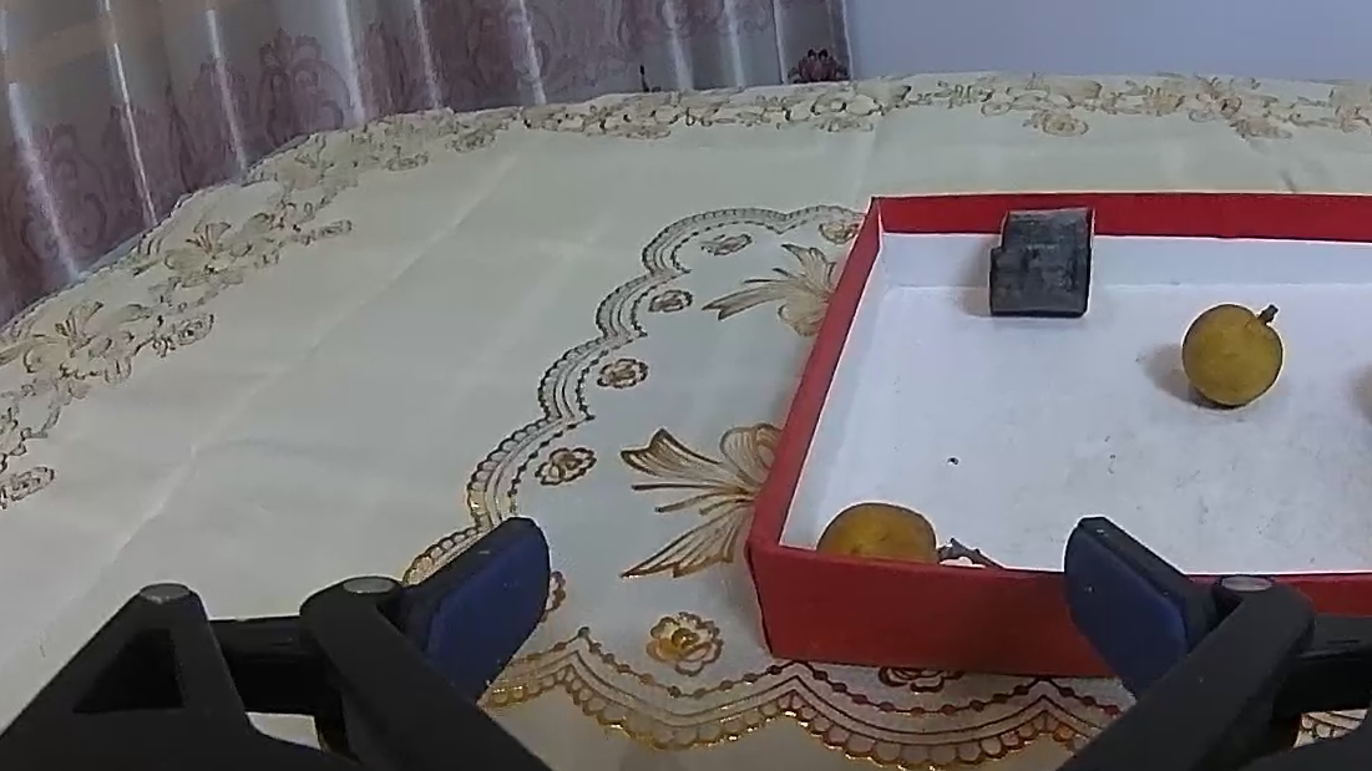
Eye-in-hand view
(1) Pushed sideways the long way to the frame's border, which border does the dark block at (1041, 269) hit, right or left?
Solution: left
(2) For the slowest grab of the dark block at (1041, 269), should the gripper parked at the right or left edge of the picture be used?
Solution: left
